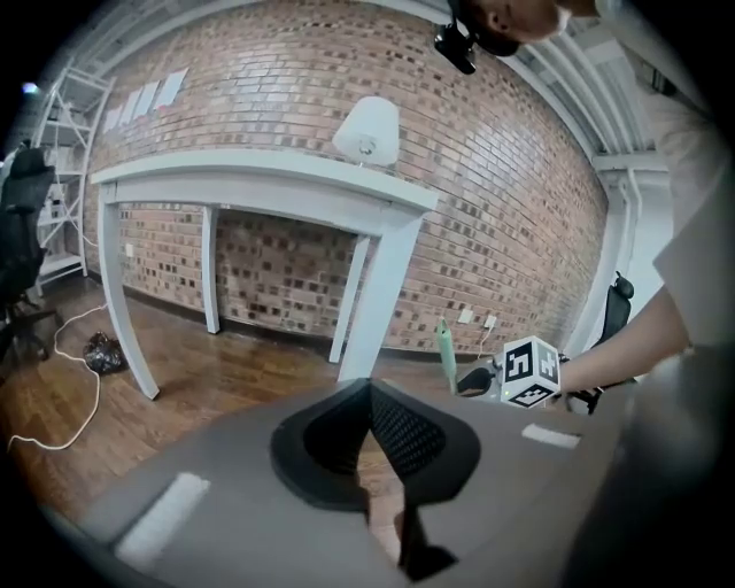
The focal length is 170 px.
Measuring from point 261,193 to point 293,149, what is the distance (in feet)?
2.287

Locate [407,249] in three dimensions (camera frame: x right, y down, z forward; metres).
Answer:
(0.060, -0.064, 0.248)

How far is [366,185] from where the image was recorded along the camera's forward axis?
190 mm

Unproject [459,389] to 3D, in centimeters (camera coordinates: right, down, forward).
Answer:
(18.6, 19.4, 29.5)

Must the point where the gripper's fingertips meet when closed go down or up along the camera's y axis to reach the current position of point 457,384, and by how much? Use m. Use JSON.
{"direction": "down", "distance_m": 0.127}

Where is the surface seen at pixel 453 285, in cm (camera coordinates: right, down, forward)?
(50.9, -4.5, 95.8)

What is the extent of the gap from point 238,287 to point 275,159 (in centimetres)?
86.6

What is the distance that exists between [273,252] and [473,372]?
89.0 centimetres

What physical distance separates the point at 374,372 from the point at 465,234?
92.9cm

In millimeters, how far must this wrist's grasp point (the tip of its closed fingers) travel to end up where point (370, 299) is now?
161

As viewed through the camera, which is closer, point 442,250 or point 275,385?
point 275,385

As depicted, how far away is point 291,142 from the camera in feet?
2.010

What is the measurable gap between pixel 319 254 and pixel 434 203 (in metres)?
0.683

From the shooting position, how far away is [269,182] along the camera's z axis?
198mm

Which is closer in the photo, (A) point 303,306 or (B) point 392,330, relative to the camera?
(A) point 303,306

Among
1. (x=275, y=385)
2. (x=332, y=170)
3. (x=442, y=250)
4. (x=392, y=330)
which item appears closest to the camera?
(x=332, y=170)

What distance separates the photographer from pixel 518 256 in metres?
0.961

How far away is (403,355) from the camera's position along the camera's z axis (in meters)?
1.063

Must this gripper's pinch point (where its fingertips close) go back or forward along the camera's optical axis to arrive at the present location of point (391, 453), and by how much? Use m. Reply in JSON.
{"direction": "back", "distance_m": 0.034}

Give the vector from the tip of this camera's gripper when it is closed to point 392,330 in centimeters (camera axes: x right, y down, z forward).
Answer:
(14.3, 16.7, 89.3)

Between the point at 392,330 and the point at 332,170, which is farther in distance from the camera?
the point at 392,330

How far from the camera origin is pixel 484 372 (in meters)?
0.268

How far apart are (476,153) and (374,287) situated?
3.532ft

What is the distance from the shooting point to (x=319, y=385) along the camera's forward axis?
0.744 m

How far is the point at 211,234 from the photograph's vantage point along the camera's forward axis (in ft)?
2.116

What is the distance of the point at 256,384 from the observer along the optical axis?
2.085 ft

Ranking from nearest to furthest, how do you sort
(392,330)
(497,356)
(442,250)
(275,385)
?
1. (497,356)
2. (275,385)
3. (442,250)
4. (392,330)
